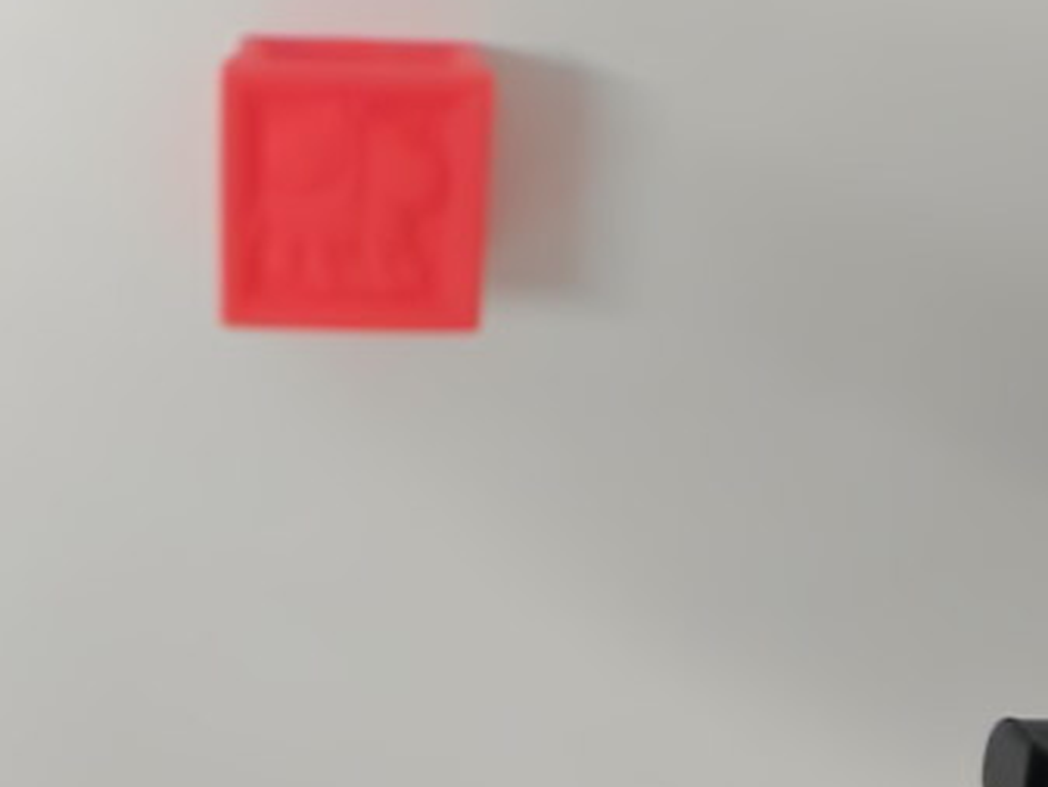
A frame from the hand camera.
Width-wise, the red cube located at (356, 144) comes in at 5.2 cm.
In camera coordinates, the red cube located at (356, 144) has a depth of 31.3 cm.
